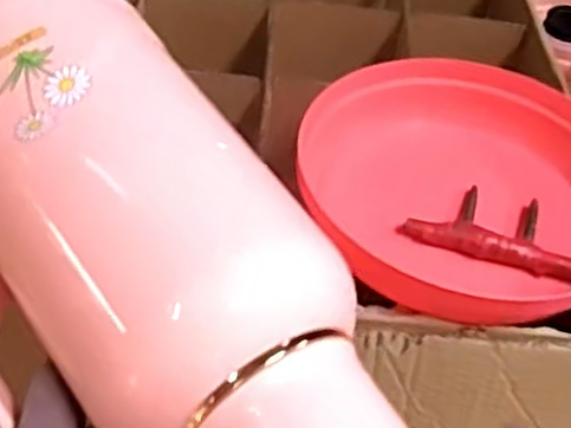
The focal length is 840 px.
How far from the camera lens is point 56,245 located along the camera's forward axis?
1.161 ft

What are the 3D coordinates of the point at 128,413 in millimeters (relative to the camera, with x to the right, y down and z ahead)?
(-64, 81, 336)

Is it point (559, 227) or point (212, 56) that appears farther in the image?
point (212, 56)

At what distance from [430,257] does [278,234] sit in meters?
0.23

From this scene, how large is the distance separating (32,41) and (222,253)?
0.14 m

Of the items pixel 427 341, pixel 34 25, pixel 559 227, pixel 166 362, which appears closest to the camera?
pixel 166 362

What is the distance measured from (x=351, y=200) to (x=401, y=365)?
0.430 ft

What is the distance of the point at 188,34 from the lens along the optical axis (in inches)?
31.35

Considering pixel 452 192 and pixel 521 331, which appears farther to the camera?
pixel 452 192

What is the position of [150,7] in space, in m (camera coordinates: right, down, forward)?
(-0.124, -0.189, 0.777)

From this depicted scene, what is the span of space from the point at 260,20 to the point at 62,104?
45.6cm

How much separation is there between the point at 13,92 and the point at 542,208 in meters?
0.38

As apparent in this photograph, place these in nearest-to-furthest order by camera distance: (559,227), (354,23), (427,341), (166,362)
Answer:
(166,362) < (427,341) < (559,227) < (354,23)

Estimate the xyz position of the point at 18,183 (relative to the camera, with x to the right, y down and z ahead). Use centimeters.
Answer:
(-11.7, -1.3, 36.4)

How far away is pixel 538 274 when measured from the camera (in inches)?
21.80

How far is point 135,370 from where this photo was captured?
0.33 m

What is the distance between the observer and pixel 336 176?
0.60m

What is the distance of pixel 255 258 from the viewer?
0.34 metres

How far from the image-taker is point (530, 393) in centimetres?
52.8

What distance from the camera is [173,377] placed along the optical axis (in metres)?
0.33

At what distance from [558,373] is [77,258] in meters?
0.32

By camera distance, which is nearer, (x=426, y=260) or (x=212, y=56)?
(x=426, y=260)

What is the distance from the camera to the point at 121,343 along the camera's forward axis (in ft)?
1.09
